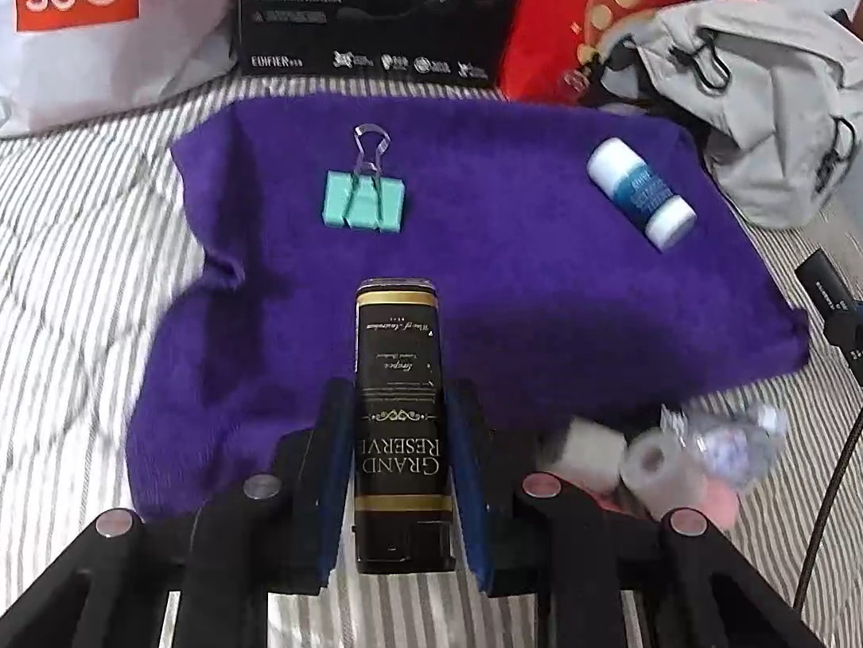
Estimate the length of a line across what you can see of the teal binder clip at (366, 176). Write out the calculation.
Physical size ≈ 3.7 cm
Edges: (328, 172), (395, 179)
Size in the image = √((395 - 328)² + (179 - 172)²) = 67 px
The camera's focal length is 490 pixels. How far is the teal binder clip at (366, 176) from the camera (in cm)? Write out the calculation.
Depth = focal length × physical size / size in the image = 490 × 3.7 / 67 = 27.1 cm
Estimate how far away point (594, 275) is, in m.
0.273
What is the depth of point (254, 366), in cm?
20.1
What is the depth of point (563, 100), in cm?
38.2
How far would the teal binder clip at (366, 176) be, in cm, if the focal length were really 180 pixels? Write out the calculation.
Depth = focal length × physical size / size in the image = 180 × 3.7 / 67 = 9.9 cm
